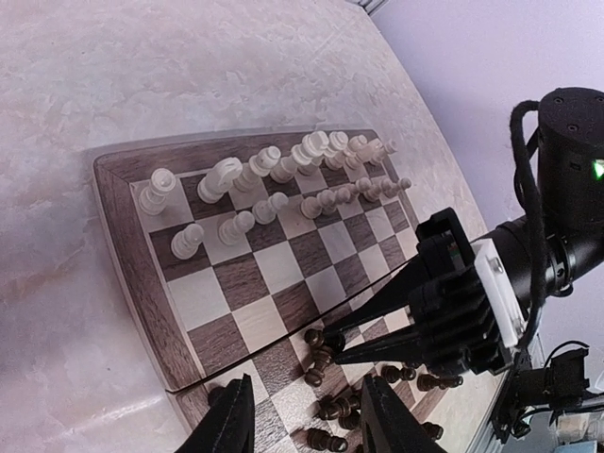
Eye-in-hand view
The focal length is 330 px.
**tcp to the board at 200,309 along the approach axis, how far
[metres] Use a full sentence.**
Along the gripper's pointing direction, the board at 200,309 lies ahead of the fingertips by 0.081 m.

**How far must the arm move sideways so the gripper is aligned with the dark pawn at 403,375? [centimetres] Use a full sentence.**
The lateral move that lines the hand up with the dark pawn at 403,375 is 8.3 cm to the right.

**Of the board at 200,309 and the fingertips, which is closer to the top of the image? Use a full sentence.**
The board at 200,309 is nearer the top of the image than the fingertips.

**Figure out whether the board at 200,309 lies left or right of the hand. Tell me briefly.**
Measured against the claw, the board at 200,309 lies left.

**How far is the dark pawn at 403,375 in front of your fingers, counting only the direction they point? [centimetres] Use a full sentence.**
The along-axis distance from the fingertips to the dark pawn at 403,375 works out to 10.9 cm.

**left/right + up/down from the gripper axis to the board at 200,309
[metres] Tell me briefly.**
Go 0.060 m to the left and 0.035 m down.

